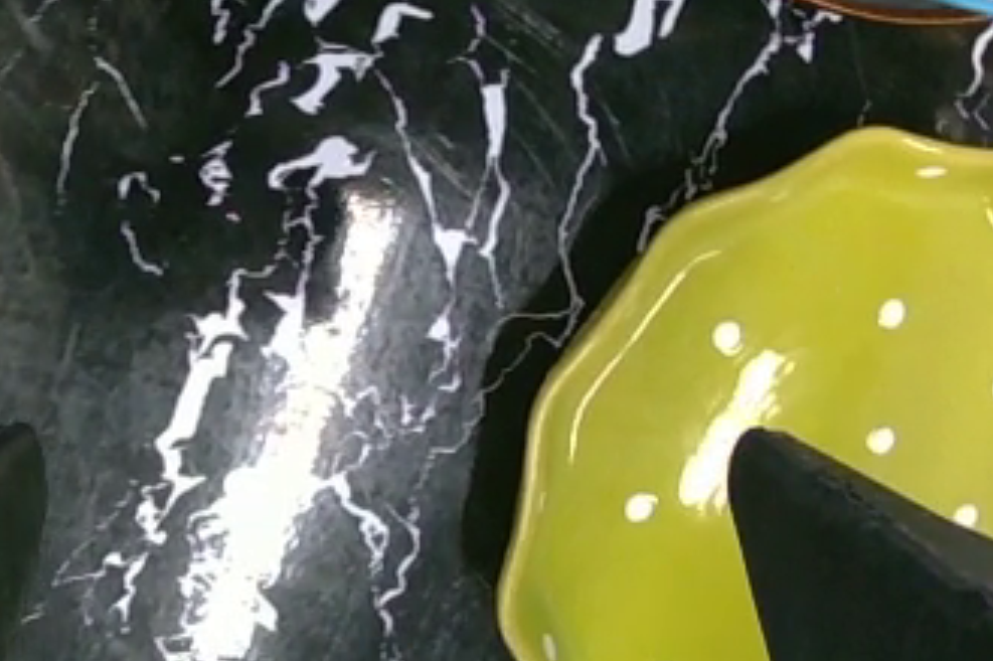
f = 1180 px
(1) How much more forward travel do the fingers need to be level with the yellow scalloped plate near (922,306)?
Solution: ~11.4 centimeters
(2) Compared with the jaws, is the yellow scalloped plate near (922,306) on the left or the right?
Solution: right
